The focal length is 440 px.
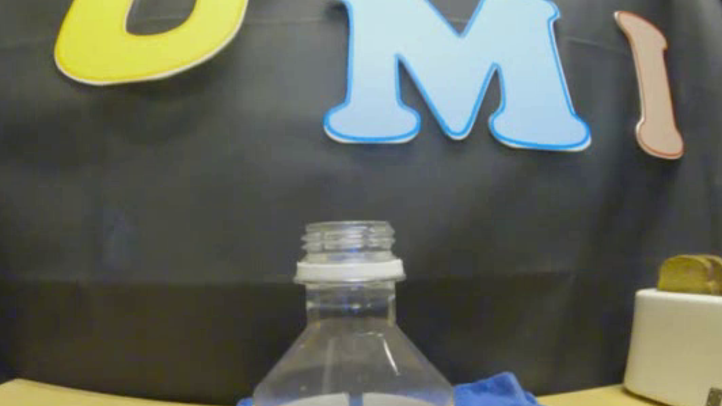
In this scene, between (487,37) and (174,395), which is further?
(487,37)

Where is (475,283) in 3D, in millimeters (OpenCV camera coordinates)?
(144, 111, 518)

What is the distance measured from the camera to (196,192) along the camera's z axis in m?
0.499

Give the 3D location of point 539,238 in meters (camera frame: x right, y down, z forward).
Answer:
(0.235, 0.048, 0.536)

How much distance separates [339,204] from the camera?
51.4cm

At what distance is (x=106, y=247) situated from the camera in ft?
1.557

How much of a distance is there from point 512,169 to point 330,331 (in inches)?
19.24

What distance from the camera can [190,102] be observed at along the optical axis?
0.520m

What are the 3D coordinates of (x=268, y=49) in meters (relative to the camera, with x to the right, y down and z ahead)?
(-0.122, -0.238, 0.545)

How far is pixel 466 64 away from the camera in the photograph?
0.567 meters

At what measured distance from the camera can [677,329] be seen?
1.413 ft

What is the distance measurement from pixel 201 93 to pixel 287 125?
127 millimetres

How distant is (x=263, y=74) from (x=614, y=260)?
56.4 centimetres

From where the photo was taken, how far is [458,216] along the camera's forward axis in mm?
528

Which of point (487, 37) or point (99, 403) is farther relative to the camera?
point (487, 37)

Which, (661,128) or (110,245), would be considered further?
(661,128)

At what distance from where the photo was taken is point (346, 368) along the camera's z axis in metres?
0.106

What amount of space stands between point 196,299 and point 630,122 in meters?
0.699

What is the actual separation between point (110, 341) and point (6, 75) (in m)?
0.512

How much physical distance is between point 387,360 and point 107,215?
1.626 ft

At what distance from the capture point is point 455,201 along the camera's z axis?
0.530 m
